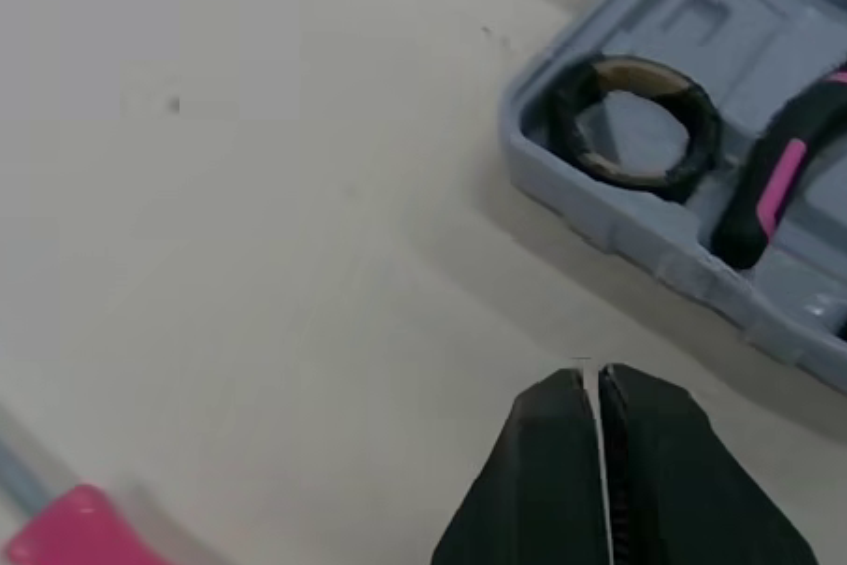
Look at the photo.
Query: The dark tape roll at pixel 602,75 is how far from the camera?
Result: About 7 inches.
